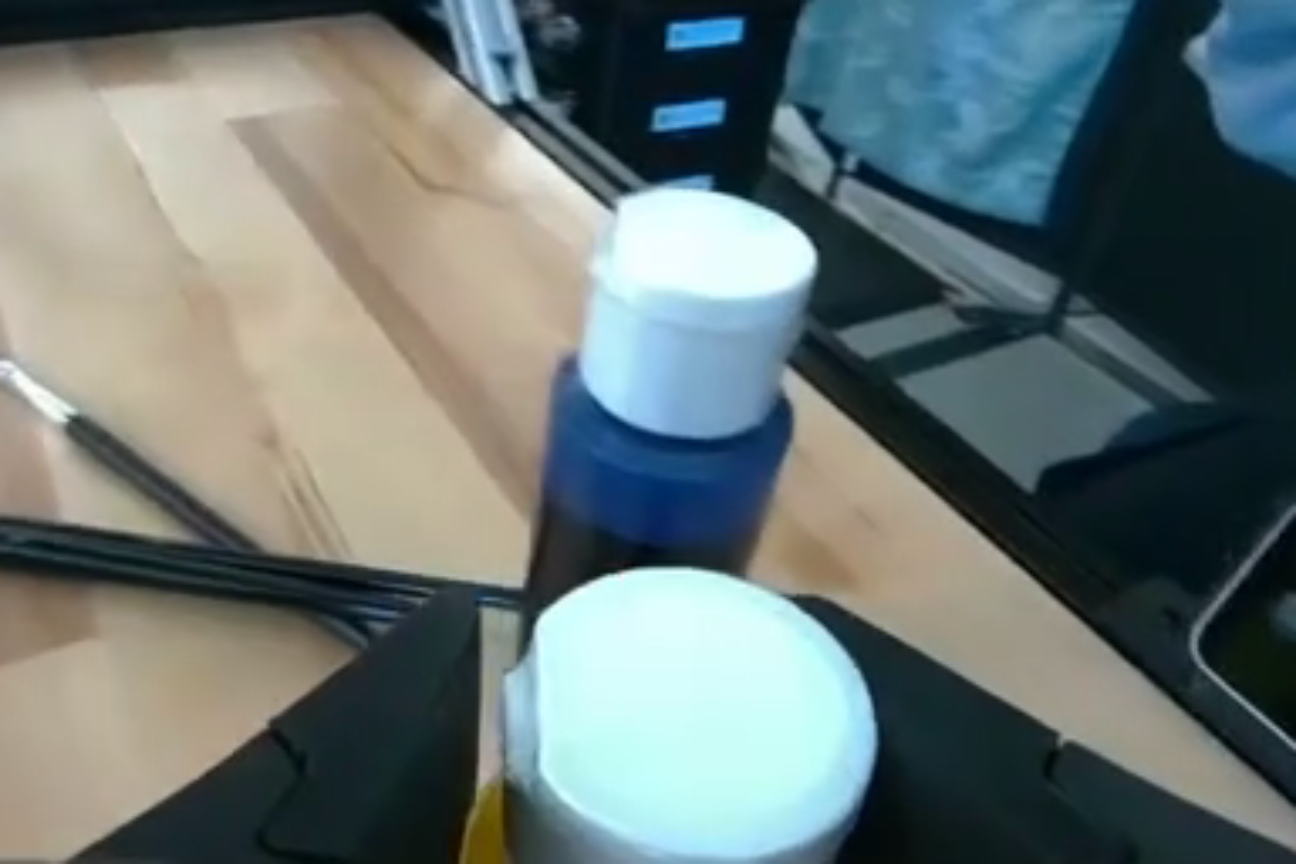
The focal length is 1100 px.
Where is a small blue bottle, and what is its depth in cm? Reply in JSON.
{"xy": [669, 426], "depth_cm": 13.6}
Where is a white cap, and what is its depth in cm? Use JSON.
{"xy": [707, 261], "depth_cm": 12.9}
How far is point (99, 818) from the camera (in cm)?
17.2
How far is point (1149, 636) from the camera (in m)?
0.217
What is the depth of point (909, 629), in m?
0.220
